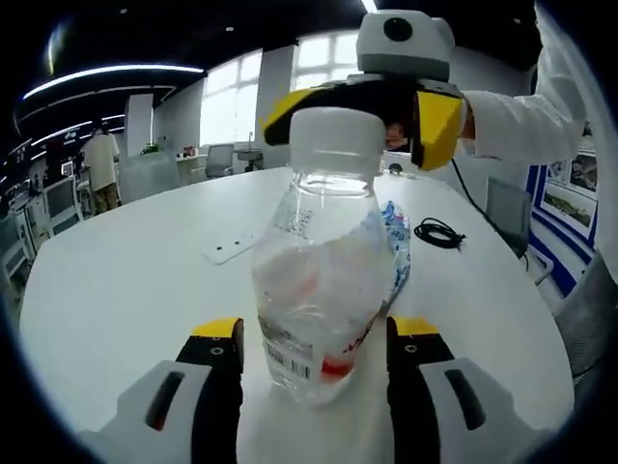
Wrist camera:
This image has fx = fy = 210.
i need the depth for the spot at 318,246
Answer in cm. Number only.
6.1
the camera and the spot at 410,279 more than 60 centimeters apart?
No.
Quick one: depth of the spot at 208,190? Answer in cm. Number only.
65.2
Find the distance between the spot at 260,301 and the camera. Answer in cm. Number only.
7.5
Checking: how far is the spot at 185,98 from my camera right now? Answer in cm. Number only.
348.6
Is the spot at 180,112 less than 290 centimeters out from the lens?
No.
